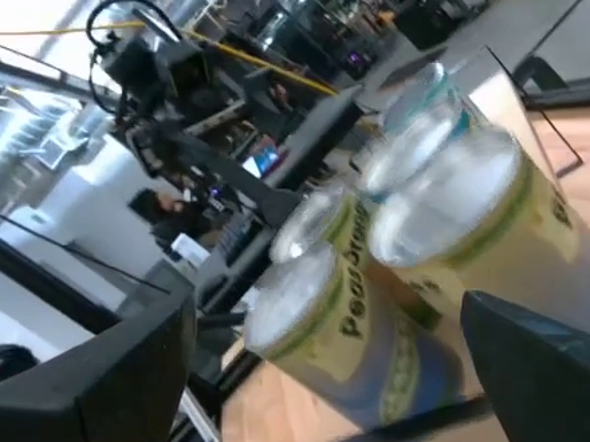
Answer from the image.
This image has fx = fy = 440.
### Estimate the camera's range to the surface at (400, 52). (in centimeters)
I'd say 479.5 centimeters.

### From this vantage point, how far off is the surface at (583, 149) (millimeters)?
506 millimeters from the camera.

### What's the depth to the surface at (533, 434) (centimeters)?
The camera is 8.0 centimeters from the surface at (533, 434).

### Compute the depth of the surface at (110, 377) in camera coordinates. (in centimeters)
Close to 6.6 centimeters.

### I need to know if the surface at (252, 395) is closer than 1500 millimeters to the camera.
yep

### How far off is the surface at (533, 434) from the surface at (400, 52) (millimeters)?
That's roughly 5192 millimeters.

